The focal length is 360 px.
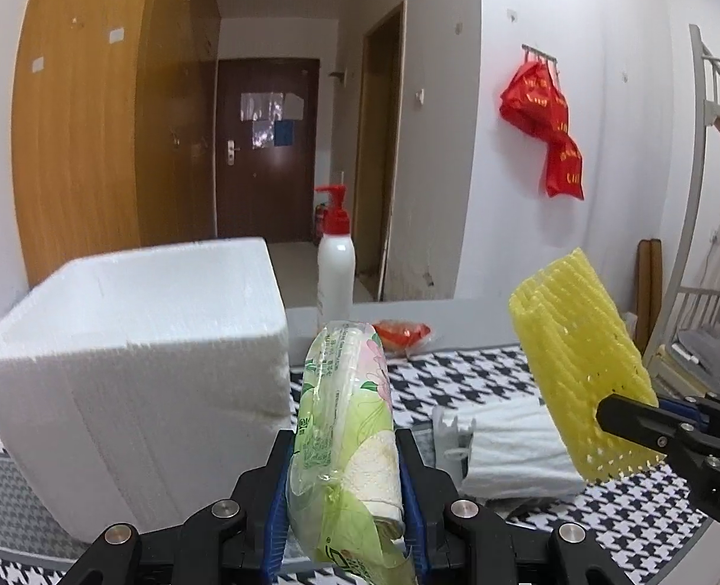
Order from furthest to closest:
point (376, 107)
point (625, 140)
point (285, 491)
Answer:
point (376, 107)
point (625, 140)
point (285, 491)

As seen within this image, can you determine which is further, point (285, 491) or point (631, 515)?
point (631, 515)

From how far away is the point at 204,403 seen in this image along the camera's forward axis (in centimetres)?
14.5

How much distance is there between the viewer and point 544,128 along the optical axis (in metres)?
1.242

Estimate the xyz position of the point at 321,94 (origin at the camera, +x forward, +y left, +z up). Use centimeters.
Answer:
(340.5, 36.8, 210.0)

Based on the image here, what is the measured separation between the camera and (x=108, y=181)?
42.15 inches

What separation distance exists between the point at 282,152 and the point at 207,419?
3787 millimetres

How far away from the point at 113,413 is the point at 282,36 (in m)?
4.083

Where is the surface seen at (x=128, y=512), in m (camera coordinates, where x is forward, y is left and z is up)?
(0.153, 0.137, -0.125)

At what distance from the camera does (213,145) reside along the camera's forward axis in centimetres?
328.3

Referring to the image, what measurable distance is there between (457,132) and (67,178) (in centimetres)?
156.6

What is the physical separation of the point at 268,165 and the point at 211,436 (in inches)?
148.49

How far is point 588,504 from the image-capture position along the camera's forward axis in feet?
0.748

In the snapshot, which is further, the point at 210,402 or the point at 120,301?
the point at 120,301

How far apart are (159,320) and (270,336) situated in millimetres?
185

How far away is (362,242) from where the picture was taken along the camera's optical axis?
2.955m

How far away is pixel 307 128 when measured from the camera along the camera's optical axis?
3509mm

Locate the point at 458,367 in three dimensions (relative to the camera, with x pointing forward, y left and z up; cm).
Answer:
(42.5, -12.1, -8.9)

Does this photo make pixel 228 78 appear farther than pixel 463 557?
Yes

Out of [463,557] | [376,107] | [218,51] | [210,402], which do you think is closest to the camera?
[463,557]

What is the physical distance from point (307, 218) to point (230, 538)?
393.6 cm

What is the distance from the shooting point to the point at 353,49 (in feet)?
8.858

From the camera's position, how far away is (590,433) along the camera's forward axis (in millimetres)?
140
